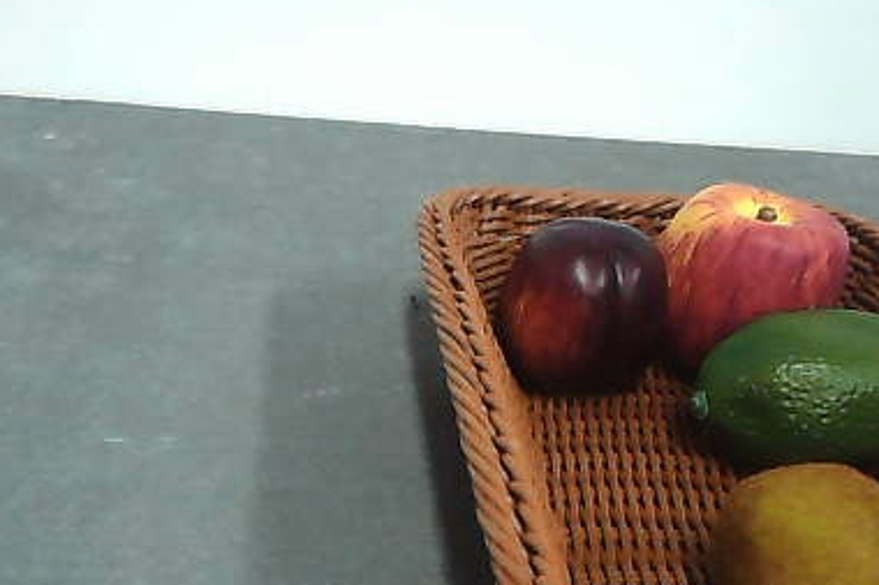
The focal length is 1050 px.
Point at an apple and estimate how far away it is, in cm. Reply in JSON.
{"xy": [584, 297], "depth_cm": 36.7}
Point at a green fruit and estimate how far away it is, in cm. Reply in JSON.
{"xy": [831, 382], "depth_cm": 33.6}
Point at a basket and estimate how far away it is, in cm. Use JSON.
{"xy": [600, 491], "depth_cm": 34.8}
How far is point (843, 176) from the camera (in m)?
0.699
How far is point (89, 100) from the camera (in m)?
0.690
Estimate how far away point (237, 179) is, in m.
0.593
